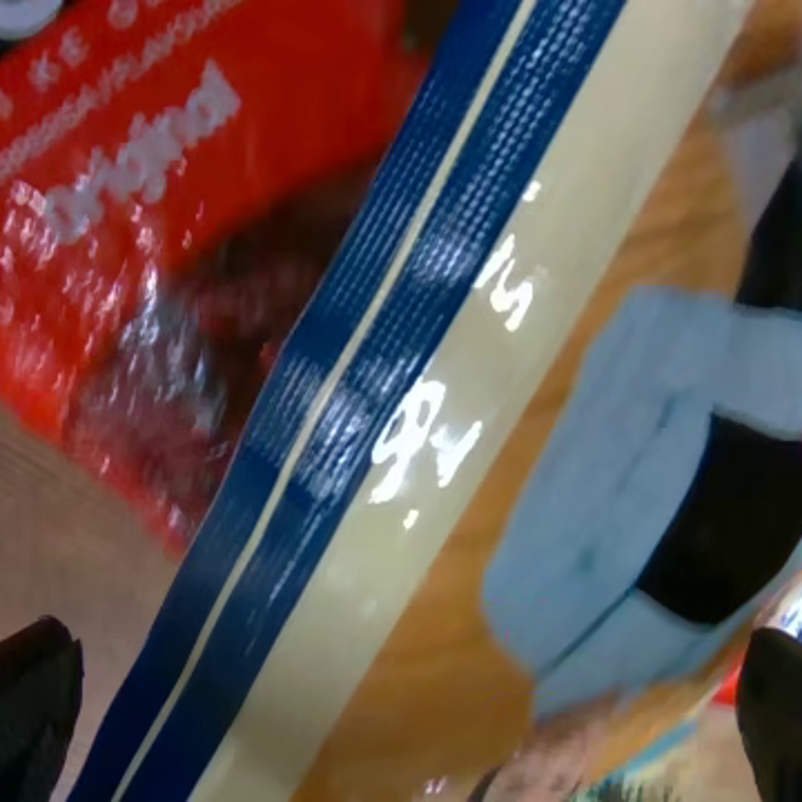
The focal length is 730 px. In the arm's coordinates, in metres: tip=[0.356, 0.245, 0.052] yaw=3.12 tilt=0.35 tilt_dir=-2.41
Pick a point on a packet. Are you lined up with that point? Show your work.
Packet: at (569, 393)
Where the gripper would land: (404, 663)
Offset right in the image ≈ 0.008 m
Offset up in the image ≈ 0.040 m
Image right, in the arm's axes = (cos(yaw), sin(yaw)) = (cos(3.12), sin(3.12)) = (-1.000, 0.022)
Image up, in the arm's axes = (-sin(yaw), cos(yaw)) = (-0.022, -1.000)
Move = offset right × image right + offset up × image up = 0.008 × (-1.000, 0.022) + 0.040 × (-0.022, -1.000) = (-0.009, -0.040) m
New position = tip + move = (0.356, 0.245) + (-0.009, -0.040) = (0.347, 0.205) m
Length of the move = √((-0.009)² + (-0.040)²) = 0.041 m
Lined up (within 0.02 m)? 0.041 ≥ 0.02, so no
